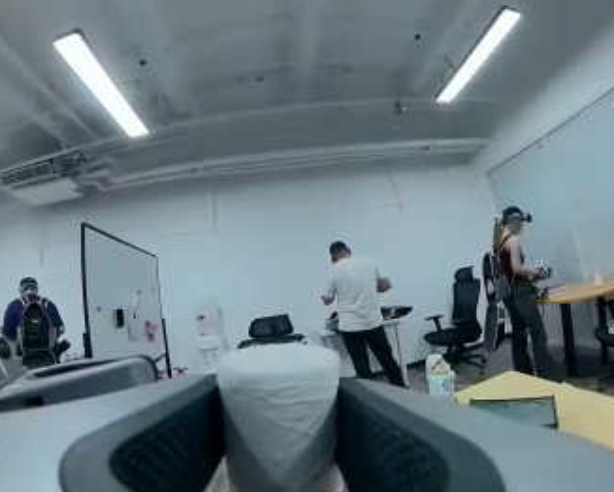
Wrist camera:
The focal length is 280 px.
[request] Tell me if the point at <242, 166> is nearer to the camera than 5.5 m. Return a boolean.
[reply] True
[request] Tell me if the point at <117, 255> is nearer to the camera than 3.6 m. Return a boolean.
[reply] True
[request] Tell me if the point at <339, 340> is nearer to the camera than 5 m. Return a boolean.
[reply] True
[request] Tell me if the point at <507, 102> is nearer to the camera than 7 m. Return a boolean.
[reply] True
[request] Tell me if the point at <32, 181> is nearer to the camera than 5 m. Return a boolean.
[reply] True
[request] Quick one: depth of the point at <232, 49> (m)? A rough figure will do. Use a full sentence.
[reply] The point at <232, 49> has a depth from the camera of 2.4 m.
